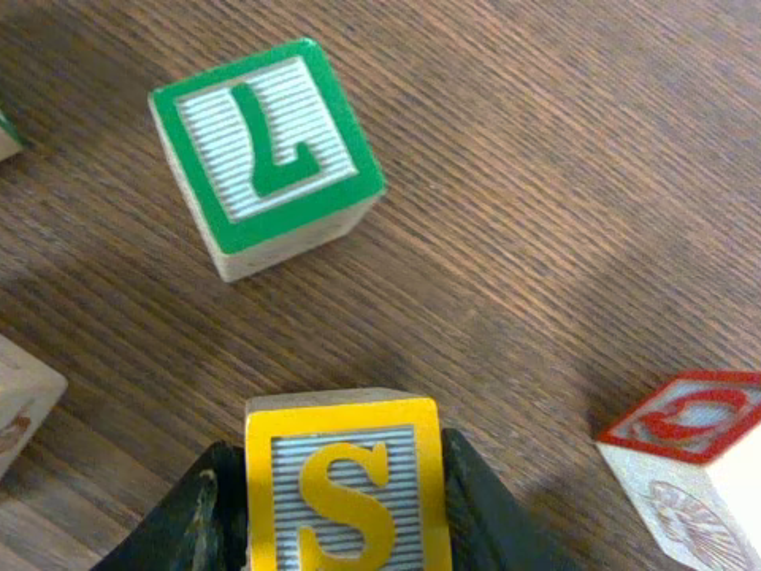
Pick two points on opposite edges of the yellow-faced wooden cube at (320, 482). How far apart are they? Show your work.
Physical size: about 3.0 cm
Edges: (248, 485), (443, 477)
Size in pixels = sqrt((443 - 248)^2 + (485 - 477)^2) = 195 px
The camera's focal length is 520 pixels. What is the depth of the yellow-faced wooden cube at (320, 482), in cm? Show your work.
Distance from the camera = focal length * physical size / size in pixels = 520 * 3.0 / 195 = 8.0 cm
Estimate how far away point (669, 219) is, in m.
0.137
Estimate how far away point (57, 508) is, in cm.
10.2
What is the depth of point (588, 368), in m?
0.126
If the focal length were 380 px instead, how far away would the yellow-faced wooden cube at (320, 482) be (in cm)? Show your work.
Distance from the camera = focal length * physical size / size in pixels = 380 * 3.0 / 195 = 5.8 cm
